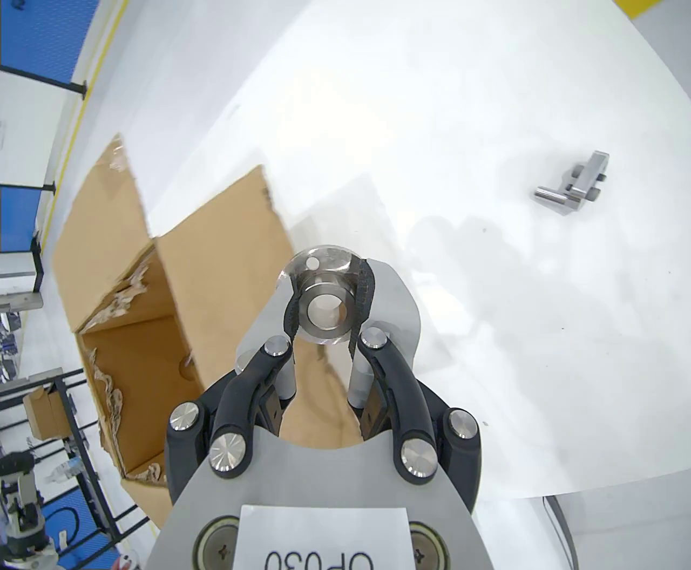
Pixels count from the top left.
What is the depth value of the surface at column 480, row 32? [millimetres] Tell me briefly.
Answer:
Depth: 214 millimetres.
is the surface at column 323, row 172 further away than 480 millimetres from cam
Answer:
No.
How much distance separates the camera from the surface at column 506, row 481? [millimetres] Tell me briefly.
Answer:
Depth: 234 millimetres.
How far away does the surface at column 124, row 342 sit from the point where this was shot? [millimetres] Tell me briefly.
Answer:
Roughly 416 millimetres from the viewpoint.
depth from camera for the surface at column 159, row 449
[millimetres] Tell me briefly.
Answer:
390 millimetres, roughly.
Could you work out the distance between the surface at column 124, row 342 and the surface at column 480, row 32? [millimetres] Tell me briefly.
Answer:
Straight line: 620 millimetres.
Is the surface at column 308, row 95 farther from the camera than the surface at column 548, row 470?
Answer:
Yes.
